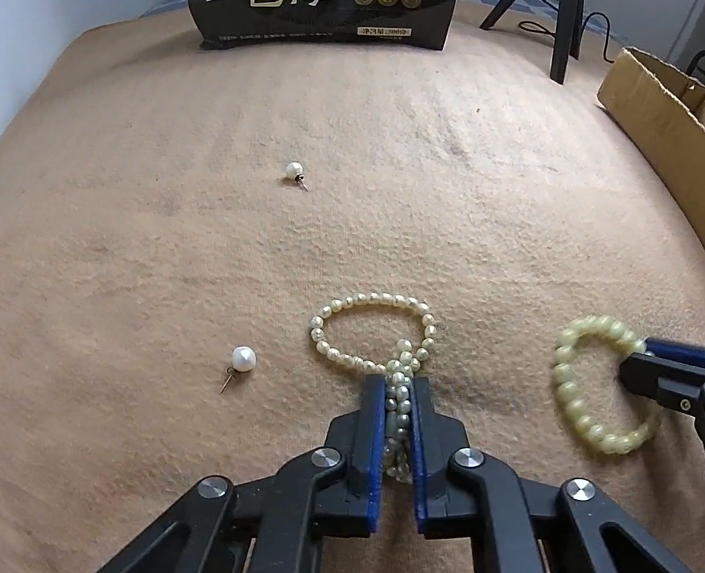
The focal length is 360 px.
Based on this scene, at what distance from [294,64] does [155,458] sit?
27.0 cm

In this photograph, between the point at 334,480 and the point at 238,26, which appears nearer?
the point at 334,480

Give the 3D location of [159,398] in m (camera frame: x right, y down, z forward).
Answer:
(-0.073, 0.041, 0.117)

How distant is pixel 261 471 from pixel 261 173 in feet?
0.444

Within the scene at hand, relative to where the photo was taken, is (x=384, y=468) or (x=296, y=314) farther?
(x=296, y=314)

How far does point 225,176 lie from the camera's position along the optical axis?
17.3 cm

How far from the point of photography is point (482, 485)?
64mm

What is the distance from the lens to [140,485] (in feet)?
0.330

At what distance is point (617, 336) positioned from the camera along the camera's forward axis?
0.127 metres

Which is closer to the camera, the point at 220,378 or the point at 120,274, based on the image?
the point at 220,378

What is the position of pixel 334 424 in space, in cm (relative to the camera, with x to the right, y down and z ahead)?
(-0.6, 3.9, 9.7)

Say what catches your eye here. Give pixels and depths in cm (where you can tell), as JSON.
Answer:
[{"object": "tan blanket", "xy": [98, 276], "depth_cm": 14.2}, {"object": "bunched pearl necklace", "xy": [370, 299]}]

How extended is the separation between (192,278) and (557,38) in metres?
0.372

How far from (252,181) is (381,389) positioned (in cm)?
11.9

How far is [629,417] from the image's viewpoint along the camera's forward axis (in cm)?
11.0

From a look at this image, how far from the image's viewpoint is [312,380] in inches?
4.83

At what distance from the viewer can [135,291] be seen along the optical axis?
139 millimetres

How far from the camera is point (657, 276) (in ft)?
0.480
